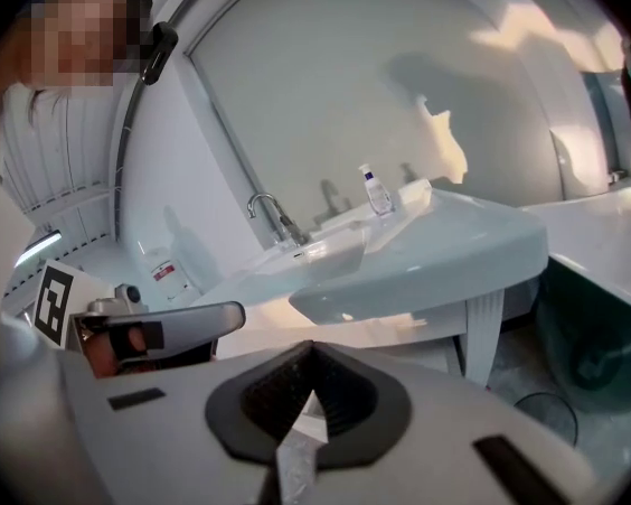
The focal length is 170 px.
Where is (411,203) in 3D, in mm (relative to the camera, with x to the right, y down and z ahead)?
(294, -155, 470)

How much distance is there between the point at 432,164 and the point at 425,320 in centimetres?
65.6

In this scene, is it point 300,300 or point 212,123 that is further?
point 212,123

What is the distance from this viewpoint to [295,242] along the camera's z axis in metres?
0.660

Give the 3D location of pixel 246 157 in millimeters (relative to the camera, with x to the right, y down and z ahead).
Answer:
(-375, -519, 828)

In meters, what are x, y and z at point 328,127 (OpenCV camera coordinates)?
(0.051, -0.539, 0.637)

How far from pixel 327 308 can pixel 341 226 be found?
0.444 metres

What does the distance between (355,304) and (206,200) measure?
41.23 inches

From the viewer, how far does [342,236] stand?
21.34 inches

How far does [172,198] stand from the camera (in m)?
1.016

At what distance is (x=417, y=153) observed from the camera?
21.80 inches

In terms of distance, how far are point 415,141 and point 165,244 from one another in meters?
2.047

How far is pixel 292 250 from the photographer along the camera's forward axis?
26.24 inches

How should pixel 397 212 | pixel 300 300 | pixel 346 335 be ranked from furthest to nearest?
1. pixel 397 212
2. pixel 346 335
3. pixel 300 300

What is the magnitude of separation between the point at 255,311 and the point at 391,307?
0.190 m

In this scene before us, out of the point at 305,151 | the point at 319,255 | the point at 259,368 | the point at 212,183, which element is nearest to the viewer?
the point at 259,368

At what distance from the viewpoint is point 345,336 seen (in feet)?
0.783

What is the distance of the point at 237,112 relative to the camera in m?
0.740

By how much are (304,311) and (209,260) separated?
45.75 inches

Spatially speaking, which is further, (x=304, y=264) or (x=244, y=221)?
(x=244, y=221)

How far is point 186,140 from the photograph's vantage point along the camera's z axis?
76.8 cm

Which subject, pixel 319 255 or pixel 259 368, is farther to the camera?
pixel 319 255

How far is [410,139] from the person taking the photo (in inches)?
21.38
